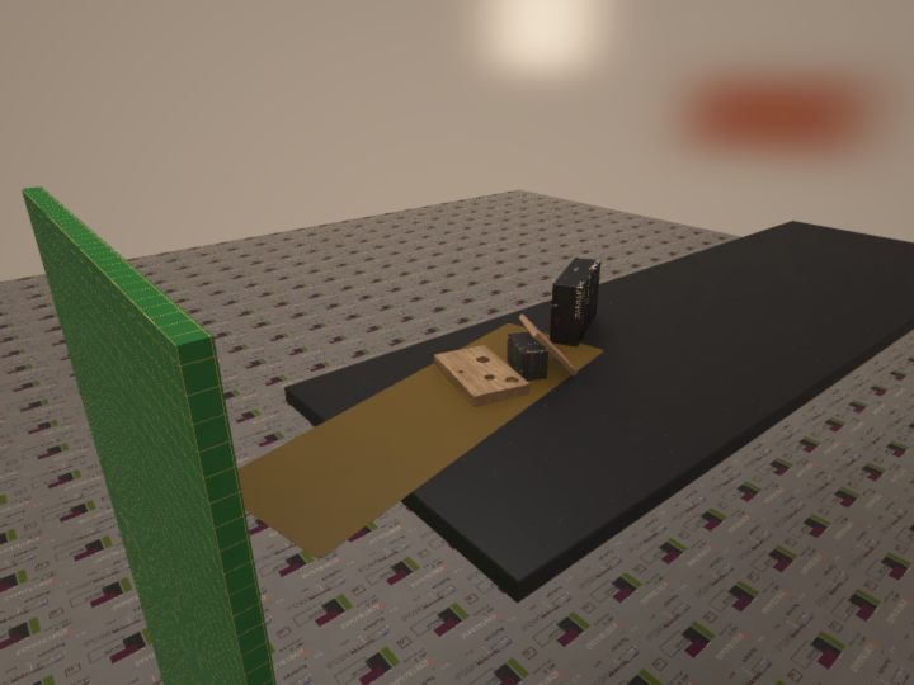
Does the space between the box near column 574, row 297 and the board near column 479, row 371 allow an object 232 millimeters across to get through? no
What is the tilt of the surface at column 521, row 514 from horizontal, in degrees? 0
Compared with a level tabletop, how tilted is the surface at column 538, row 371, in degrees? 90
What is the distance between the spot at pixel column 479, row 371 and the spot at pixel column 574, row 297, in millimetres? 228
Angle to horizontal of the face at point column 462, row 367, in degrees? 0
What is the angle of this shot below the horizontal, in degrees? 24
